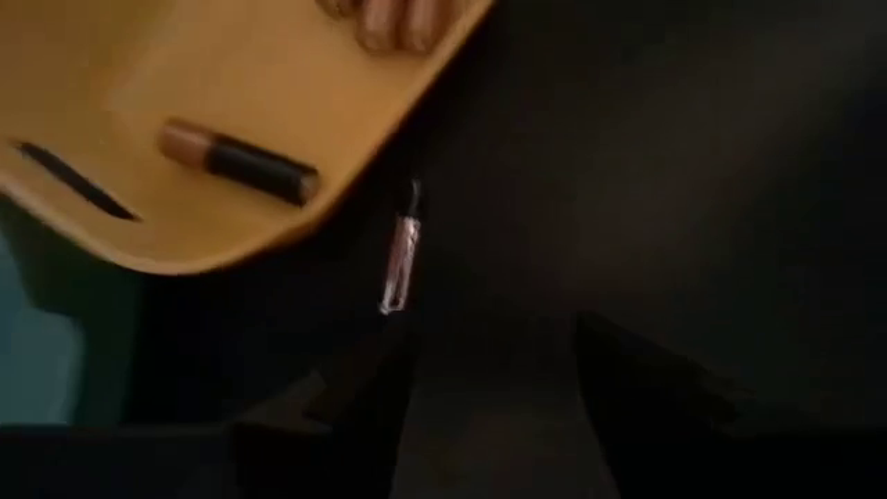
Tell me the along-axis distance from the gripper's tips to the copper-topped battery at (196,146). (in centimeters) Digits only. 4
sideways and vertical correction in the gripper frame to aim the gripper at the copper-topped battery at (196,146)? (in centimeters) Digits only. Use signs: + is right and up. [-9, 4]
